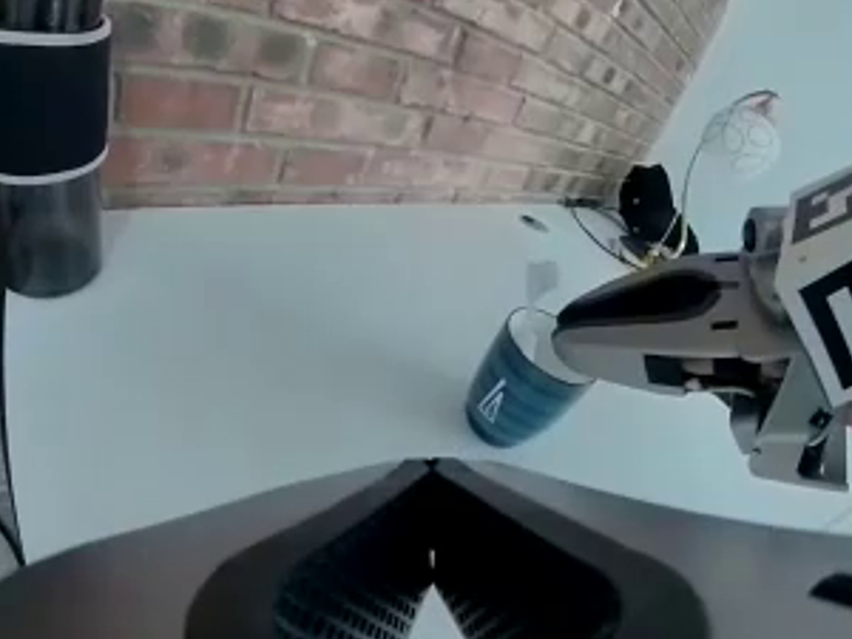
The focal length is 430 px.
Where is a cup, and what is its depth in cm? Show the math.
Position in the image: (512, 390)
Endpoints: (488, 349), (559, 419)
Apparent size = sqrt((559 - 488)**2 + (419 - 349)**2) = 100 px
Physical size ~ 7.2 cm
Distance = focal length * physical size / apparent size = 430 * 7.2 / 100 = 31.0 cm
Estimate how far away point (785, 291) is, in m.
0.14
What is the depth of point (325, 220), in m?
0.50
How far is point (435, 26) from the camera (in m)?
0.46
